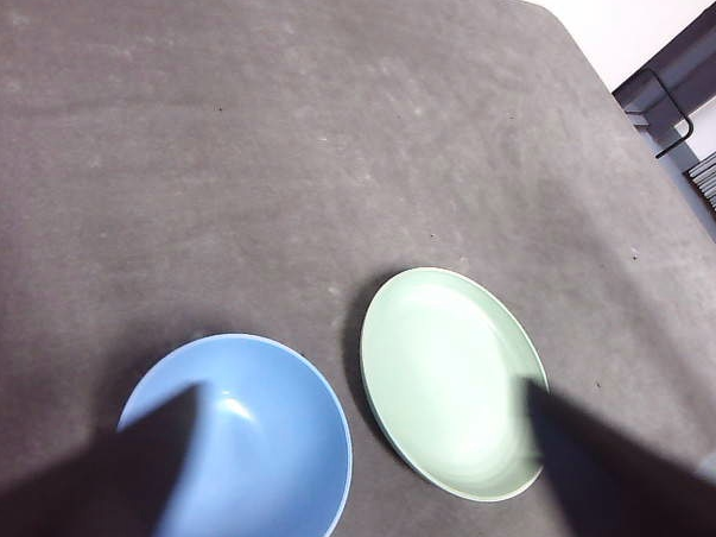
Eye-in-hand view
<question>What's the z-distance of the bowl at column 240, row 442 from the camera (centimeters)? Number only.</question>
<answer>35.2</answer>
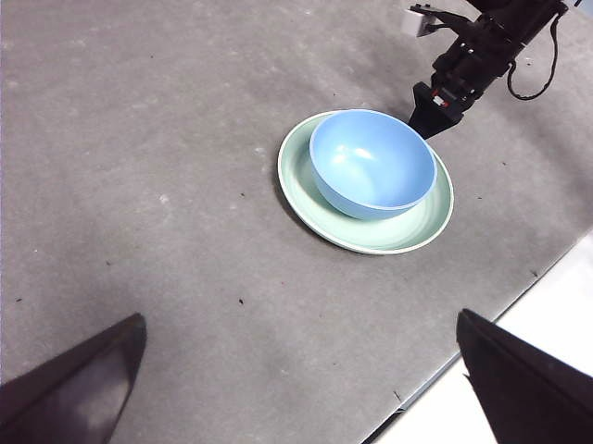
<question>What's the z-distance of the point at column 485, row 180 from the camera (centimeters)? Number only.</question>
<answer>53.1</answer>
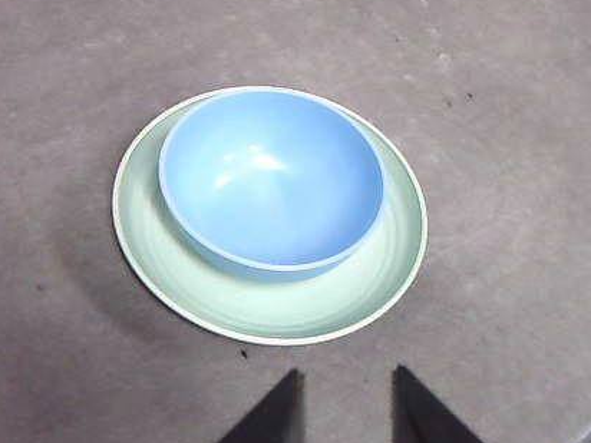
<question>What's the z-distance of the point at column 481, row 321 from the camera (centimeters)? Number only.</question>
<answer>42.1</answer>
